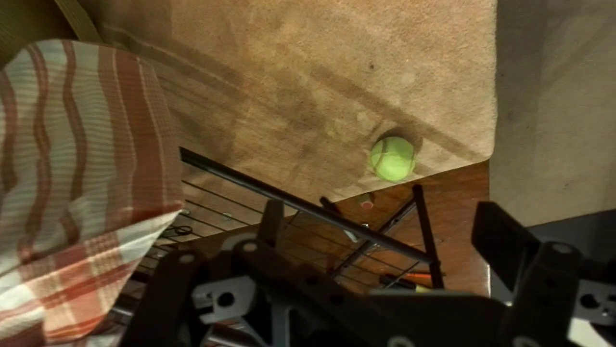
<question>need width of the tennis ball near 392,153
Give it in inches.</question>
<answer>It measures about 2.4 in.</answer>
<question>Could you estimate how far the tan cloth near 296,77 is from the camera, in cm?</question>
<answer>46.6 cm.</answer>
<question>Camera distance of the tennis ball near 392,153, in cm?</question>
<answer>Its depth is about 47.7 cm.</answer>
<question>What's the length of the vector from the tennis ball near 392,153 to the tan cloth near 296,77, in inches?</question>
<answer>Close to 6.4 in.</answer>
